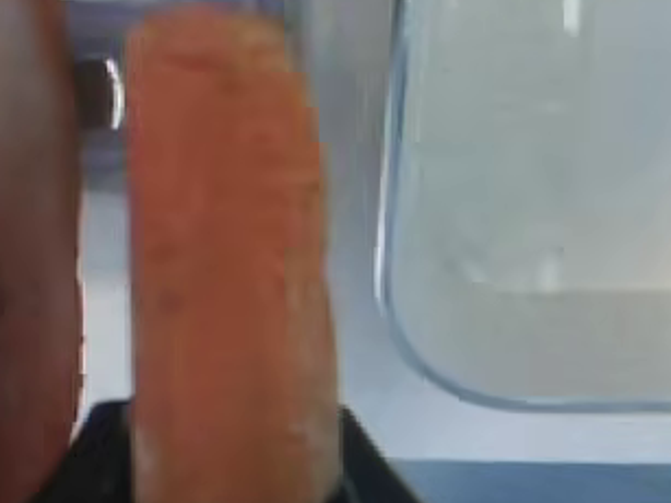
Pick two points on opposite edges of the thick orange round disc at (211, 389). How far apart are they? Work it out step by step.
True size ~ 1.7 cm
Edges: (135, 391), (336, 387)
Size in pixels = sqrt((336 - 135)**2 + (391 - 387)**2) = 201 px
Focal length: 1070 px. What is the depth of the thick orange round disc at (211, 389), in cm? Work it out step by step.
Distance from the camera = focal length * true size / size in pixels = 1070 * 1.7 / 201 = 9.0 cm
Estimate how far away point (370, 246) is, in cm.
20.8
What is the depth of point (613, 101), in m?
0.189
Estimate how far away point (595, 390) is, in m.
0.196
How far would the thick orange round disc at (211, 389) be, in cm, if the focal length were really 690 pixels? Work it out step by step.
Distance from the camera = focal length * true size / size in pixels = 690 * 1.7 / 201 = 5.8 cm
